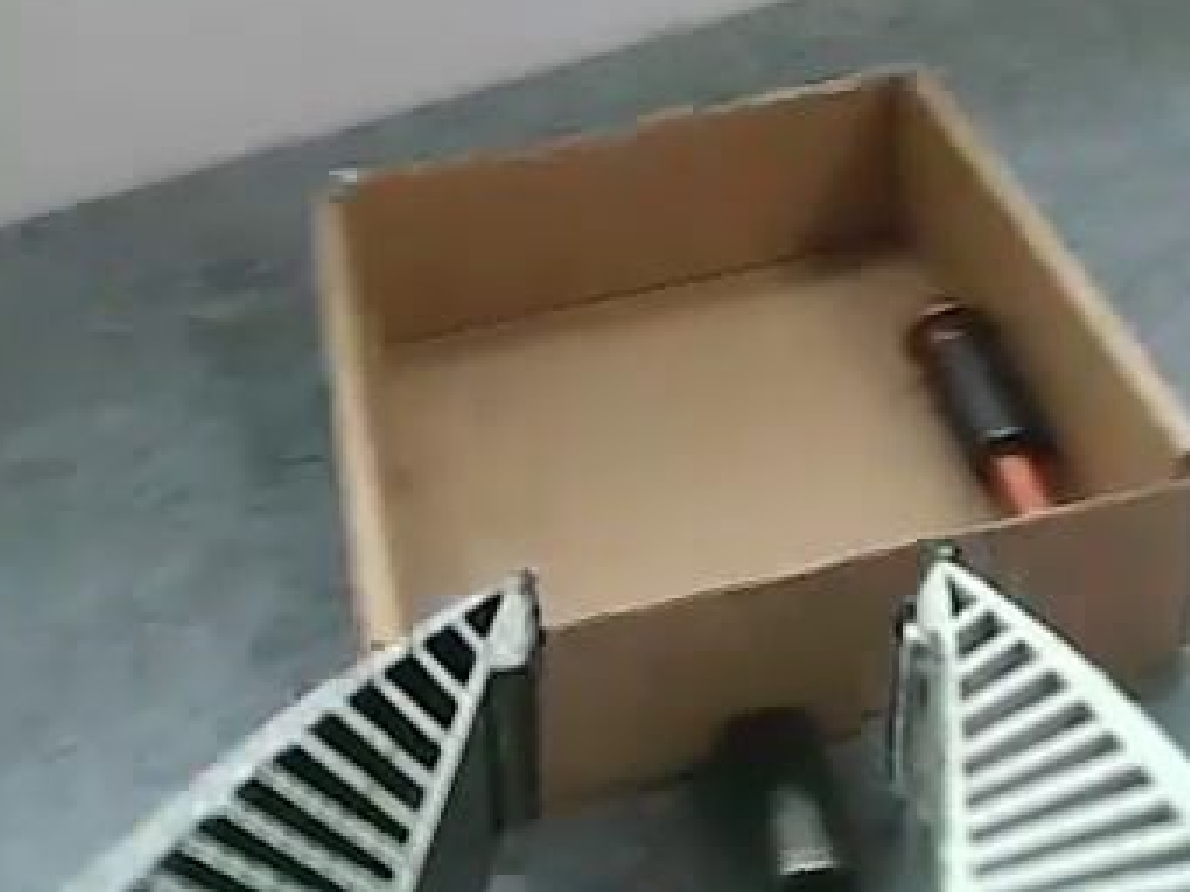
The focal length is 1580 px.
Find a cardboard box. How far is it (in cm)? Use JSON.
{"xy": [624, 379], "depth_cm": 38.7}
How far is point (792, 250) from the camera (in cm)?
41.2
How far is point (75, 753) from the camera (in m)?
0.32
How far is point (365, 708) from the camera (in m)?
0.11
